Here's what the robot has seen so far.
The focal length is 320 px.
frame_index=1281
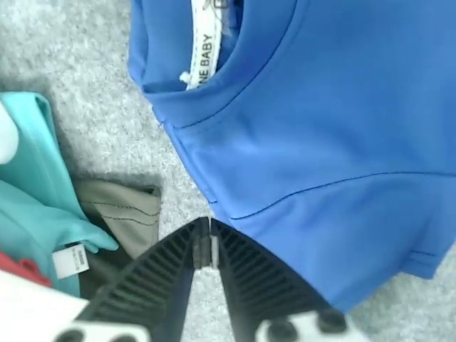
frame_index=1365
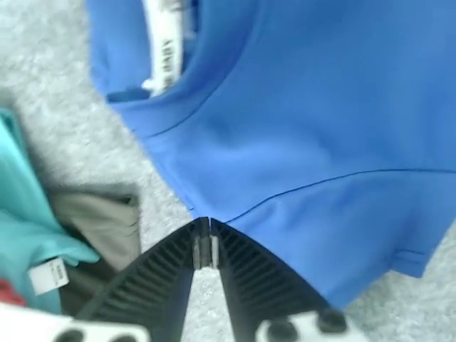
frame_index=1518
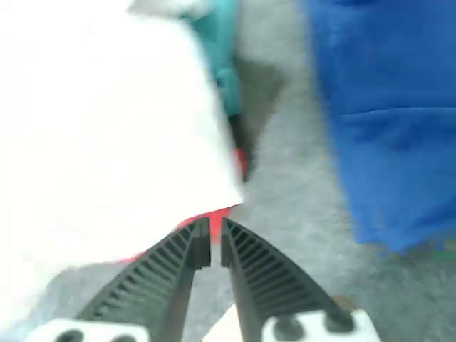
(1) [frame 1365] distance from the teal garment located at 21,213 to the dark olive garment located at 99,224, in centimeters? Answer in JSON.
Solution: {"result_cm": 3.6}
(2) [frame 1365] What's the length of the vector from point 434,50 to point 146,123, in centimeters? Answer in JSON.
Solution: {"result_cm": 13.0}
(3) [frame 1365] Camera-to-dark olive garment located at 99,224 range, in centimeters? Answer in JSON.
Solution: {"result_cm": 16.3}
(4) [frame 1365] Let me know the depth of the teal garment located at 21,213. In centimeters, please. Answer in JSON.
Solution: {"result_cm": 15.5}
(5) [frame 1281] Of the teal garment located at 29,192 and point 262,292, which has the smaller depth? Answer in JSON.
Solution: {"result": "point 262,292"}
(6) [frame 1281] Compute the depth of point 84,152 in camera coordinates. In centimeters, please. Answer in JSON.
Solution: {"result_cm": 16.1}
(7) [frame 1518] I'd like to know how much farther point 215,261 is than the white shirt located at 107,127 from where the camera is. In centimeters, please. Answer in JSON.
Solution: {"result_cm": 8.4}
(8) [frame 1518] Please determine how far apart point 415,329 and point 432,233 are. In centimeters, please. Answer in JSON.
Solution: {"result_cm": 6.9}
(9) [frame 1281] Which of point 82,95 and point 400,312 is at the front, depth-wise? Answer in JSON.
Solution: {"result": "point 82,95"}
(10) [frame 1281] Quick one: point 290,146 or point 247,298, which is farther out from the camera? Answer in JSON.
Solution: {"result": "point 290,146"}
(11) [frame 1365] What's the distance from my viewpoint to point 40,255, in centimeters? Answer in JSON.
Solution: {"result_cm": 14.6}
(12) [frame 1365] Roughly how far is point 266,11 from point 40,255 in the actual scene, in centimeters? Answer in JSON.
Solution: {"result_cm": 14.1}
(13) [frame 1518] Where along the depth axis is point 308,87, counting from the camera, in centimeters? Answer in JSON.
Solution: {"result_cm": 22.5}
